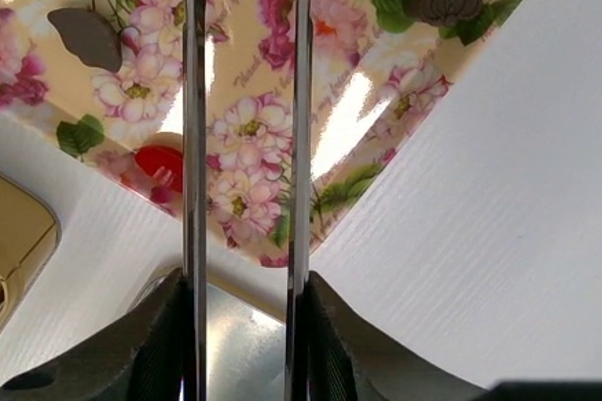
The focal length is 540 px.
Width-wise, the dark chocolate at <92, 41> comes in at 1.9 cm.
The actual length of the dark chocolate at <92, 41> is close to 3.0 cm.
